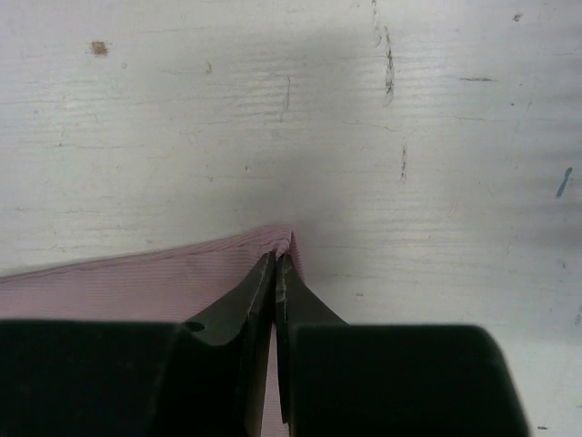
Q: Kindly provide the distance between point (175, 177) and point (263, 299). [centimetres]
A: In the real scene, point (175, 177) and point (263, 299) are separated by 7.8 cm, point to point.
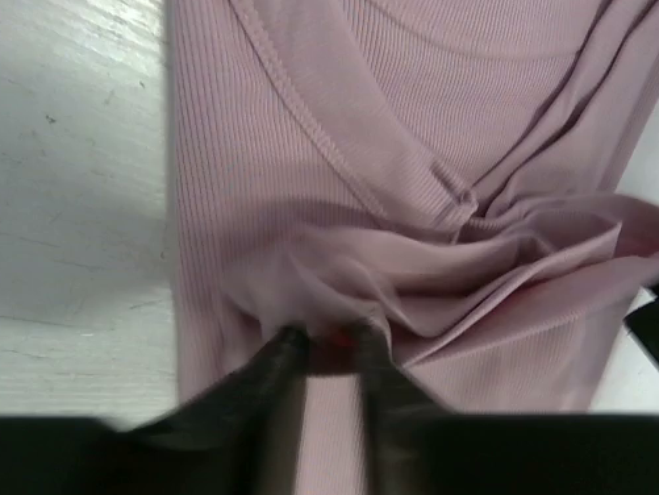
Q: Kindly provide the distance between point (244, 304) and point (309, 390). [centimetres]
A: In the real scene, point (244, 304) and point (309, 390) are separated by 5.6 cm, point to point.
